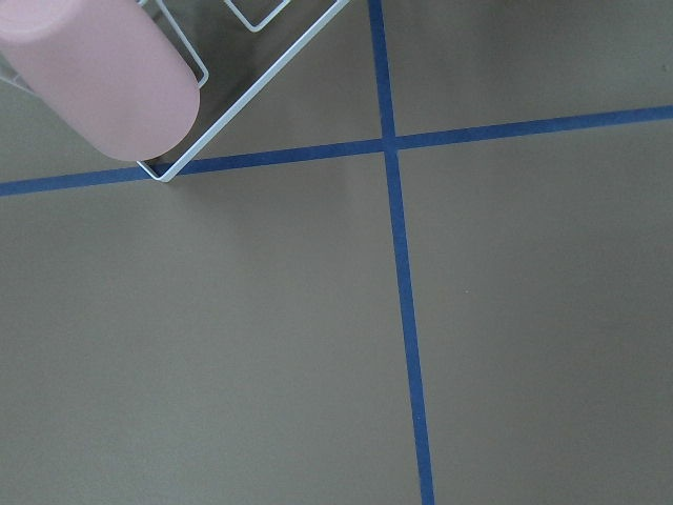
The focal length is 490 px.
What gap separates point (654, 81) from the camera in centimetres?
35.4

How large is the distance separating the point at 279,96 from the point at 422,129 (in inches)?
4.28

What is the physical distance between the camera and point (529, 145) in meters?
0.358

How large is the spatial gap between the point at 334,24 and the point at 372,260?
0.577 feet

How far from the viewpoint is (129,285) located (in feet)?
1.213

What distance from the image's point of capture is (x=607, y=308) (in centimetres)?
36.0

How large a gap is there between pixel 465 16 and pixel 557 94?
88 millimetres

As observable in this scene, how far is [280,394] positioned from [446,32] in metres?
0.295

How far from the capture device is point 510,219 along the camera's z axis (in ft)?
1.183

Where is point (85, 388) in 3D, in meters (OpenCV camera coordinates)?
(-0.192, 0.102, 0.373)

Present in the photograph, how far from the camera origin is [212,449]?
0.372 meters

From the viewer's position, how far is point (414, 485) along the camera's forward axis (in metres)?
0.368

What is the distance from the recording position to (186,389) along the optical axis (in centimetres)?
37.1

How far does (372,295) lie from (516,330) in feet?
0.360

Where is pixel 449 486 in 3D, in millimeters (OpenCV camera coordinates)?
(85, 174, 367)

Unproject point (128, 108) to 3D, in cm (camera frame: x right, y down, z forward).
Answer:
(-11.1, -7.8, 26.1)

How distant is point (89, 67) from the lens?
0.229m

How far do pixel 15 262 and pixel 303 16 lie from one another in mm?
286
